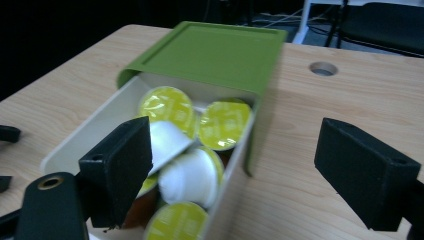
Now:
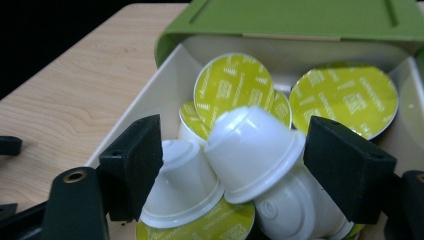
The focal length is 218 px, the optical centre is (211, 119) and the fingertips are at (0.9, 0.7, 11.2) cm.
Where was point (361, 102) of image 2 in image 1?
[233, 125]
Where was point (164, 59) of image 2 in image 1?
[123, 84]
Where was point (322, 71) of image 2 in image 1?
[220, 103]
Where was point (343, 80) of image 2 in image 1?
[229, 110]
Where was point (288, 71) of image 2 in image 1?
[204, 100]
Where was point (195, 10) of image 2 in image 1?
[147, 55]
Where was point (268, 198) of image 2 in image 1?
[163, 175]
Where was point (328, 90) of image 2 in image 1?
[220, 115]
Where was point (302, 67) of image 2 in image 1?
[211, 98]
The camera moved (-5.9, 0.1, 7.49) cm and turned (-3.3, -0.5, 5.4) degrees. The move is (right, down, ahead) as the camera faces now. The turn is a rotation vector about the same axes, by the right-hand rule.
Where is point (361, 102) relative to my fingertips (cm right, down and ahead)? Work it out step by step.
In image 1: (233, 125)
Lens distortion: small
Without the rotation = (233, 125) rotated by (3.3, 0.5, -5.4) degrees = (235, 110)
Shift in x = 235 - 361 = -126 px
Pixels from centre = 235 - 211 = 24 px
Depth = (focal length · move right - pixels from centre · move ahead) / shift = (218 · (-5.9) - 24 · 7.49) / (-126) = (-1286.2 - 179.76) / (-126) = -1465.96 / (-126) = 11.6 cm
Right of the camera = (x - centre x) · depth / focal length = (361 - 211) · 11.6 / 218 = 8.0 cm
Down from the camera = (y - centre y) · depth / focal length = (102 - 119) · 11.6 / 218 = -0.9 cm
Offset = (right, down, depth) - fingertips = (8.0, -0.9, 11.6) - (0.9, 0.7, 11.2) = (7.1, -1.6, 0.4) cm
Would the fingertips close on that exact spot? no
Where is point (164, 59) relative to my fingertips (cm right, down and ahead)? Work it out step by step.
In image 1: (123, 84)
Lens distortion: small
Without the rotation = (123, 84) rotated by (3.3, 0.5, -5.4) degrees = (121, 80)
Shift in x = 121 - 164 = -43 px
Pixels from centre = 121 - 211 = -90 px
Depth = (focal length · move right - pixels from centre · move ahead) / shift = (218 · (-5.9) - (-90) · 7.49) / (-43) = (-1286.2 - (-674.1)) / (-43) = -612.1 / (-43) = 14.2 cm
Right of the camera = (x - centre x) · depth / focal length = (164 - 211) · 14.2 / 218 = -3.1 cm
Down from the camera = (y - centre y) · depth / focal length = (59 - 119) · 14.2 / 218 = -3.9 cm
Offset = (right, down, depth) - fingertips = (-3.1, -3.9, 14.2) - (0.9, 0.7, 11.2) = (-4.0, -4.6, 3.0) cm
Would the fingertips close on that exact spot? no
